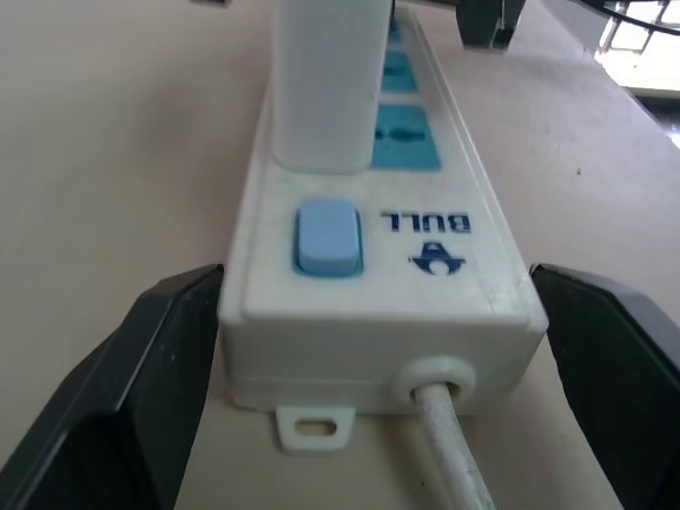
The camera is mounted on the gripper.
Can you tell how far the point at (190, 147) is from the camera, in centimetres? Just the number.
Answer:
15.1
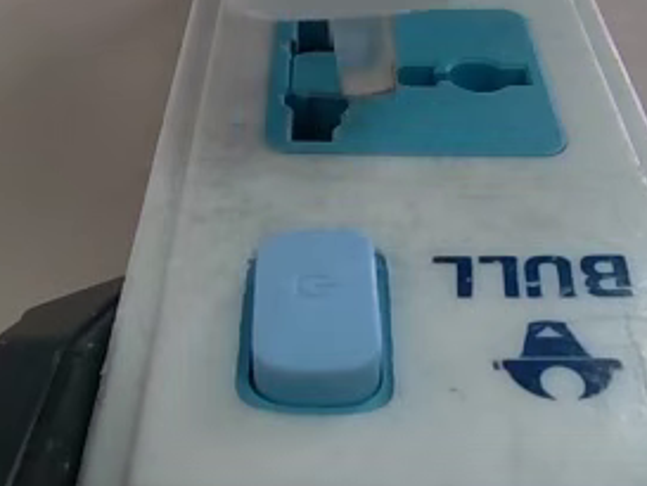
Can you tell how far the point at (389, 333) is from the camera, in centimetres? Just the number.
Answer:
8.1
